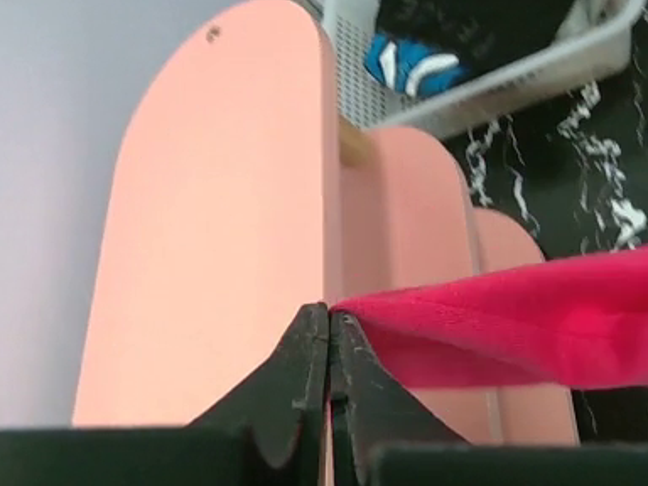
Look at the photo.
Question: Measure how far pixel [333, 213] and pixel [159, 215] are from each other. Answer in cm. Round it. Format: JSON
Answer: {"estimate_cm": 13}

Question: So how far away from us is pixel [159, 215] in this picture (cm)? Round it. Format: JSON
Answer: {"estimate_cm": 39}

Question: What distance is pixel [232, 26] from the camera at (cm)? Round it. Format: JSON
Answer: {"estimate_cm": 42}

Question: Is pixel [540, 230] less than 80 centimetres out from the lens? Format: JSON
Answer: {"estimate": true}

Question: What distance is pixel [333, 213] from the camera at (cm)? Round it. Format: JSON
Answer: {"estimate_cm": 32}

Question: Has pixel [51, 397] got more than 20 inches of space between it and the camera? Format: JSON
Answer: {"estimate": false}

